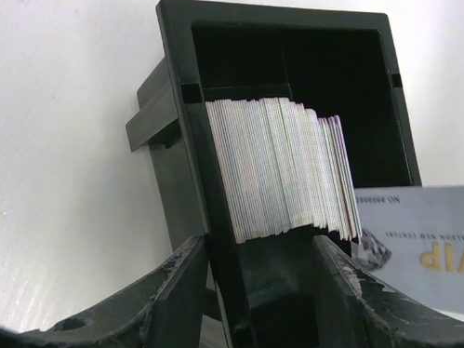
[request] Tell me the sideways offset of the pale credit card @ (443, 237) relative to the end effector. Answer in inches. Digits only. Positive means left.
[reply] -3.0
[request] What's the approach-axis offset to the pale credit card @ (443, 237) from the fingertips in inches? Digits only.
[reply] 0.4
